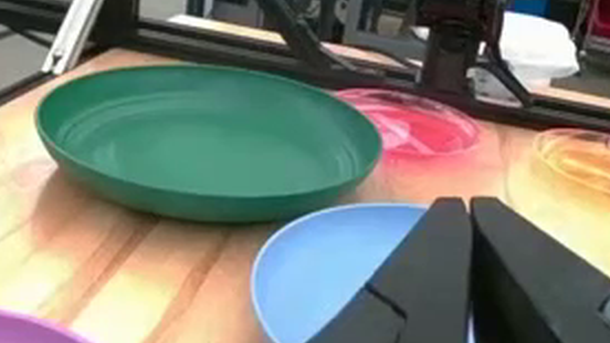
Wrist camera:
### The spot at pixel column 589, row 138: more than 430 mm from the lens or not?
yes

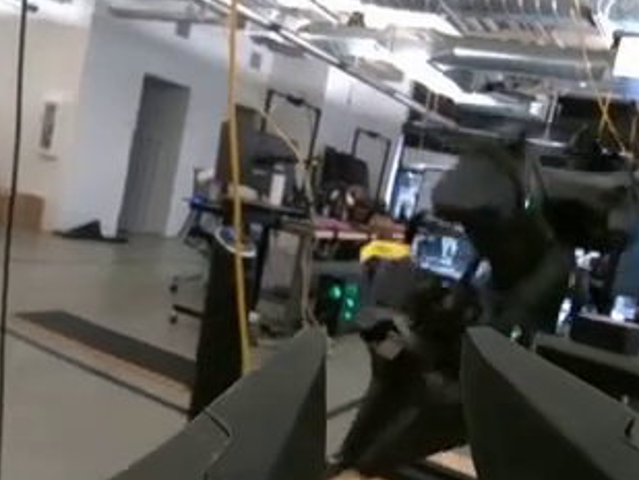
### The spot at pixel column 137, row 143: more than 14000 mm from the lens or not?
no

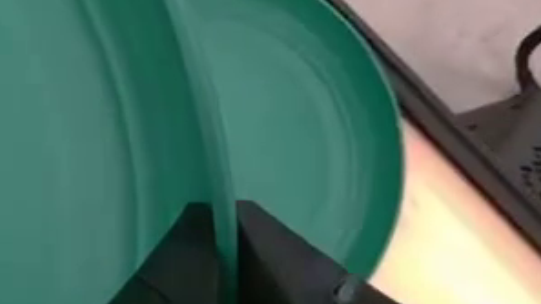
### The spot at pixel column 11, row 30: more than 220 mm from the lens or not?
no

